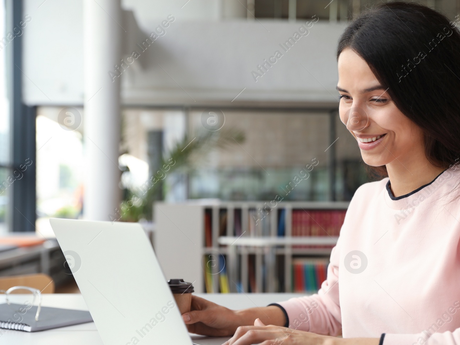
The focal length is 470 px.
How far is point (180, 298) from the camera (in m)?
1.018
